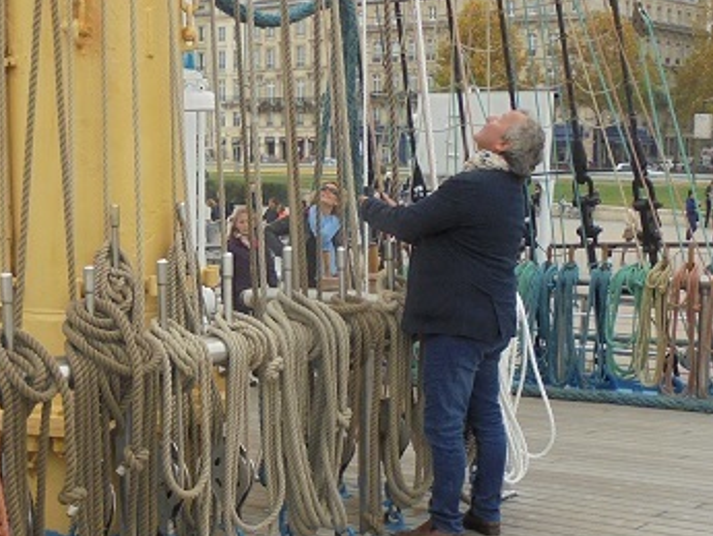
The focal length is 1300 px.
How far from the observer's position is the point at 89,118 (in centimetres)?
398

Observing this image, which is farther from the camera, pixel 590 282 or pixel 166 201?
pixel 590 282

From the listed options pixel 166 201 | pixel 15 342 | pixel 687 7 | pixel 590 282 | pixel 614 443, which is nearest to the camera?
pixel 15 342

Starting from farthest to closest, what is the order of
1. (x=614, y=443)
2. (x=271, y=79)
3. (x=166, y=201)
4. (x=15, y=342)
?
1. (x=271, y=79)
2. (x=614, y=443)
3. (x=166, y=201)
4. (x=15, y=342)

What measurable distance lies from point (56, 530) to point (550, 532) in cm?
172

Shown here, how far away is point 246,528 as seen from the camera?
12.8 ft

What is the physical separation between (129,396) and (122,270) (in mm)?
365

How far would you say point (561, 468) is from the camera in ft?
18.6

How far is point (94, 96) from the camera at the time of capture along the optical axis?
397 cm

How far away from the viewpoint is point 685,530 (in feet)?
15.3

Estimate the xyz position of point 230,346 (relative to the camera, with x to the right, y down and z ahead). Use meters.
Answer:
(-0.37, 0.23, 3.79)

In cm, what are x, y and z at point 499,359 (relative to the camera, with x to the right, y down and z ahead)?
(49, 32, 456)

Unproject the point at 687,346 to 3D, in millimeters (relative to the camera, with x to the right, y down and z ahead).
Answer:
(1884, 455, 7626)

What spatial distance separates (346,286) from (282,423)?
0.59 metres

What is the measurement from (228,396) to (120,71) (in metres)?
1.05

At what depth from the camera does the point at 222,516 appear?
389cm

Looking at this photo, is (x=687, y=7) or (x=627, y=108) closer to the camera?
(x=627, y=108)

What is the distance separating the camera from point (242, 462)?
13.5ft

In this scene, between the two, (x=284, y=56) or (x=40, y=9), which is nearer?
(x=40, y=9)

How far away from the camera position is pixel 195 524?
4119mm

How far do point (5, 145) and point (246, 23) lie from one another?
35.7 inches

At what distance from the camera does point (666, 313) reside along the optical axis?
298 inches

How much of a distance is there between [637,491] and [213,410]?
2.22 metres
